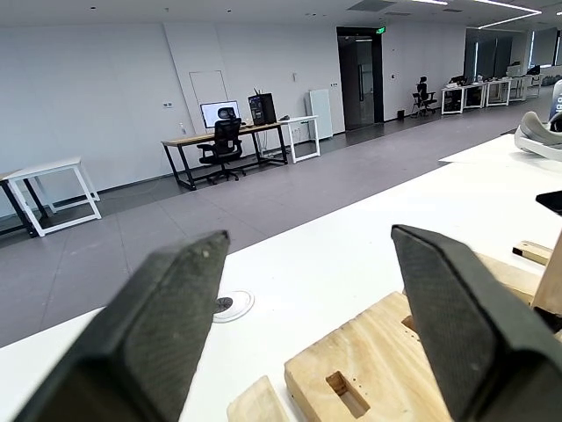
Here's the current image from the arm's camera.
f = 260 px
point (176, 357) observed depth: 6.3 cm
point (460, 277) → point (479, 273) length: 0.4 cm
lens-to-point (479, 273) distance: 6.1 cm
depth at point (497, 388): 5.1 cm
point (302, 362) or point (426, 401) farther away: point (302, 362)
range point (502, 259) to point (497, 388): 38.0 cm
